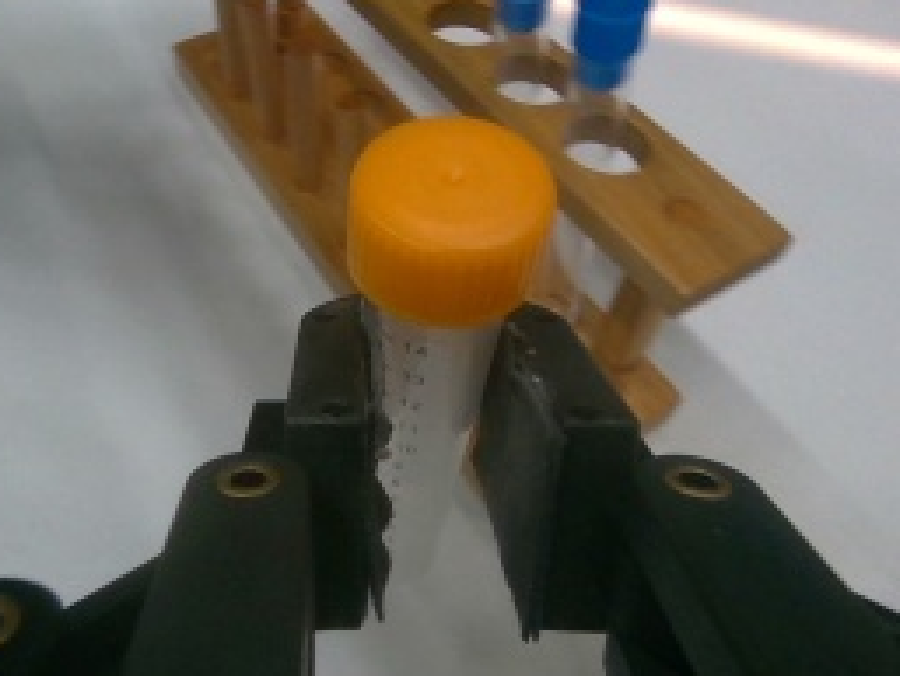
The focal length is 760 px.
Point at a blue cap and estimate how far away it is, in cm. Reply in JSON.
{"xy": [614, 1], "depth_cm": 16.4}
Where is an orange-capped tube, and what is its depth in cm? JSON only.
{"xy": [450, 183], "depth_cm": 6.2}
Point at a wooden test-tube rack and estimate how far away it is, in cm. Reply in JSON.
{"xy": [295, 96], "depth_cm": 24.5}
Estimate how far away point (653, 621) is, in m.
0.069
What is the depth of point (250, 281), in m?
0.272
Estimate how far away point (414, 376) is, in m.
0.082
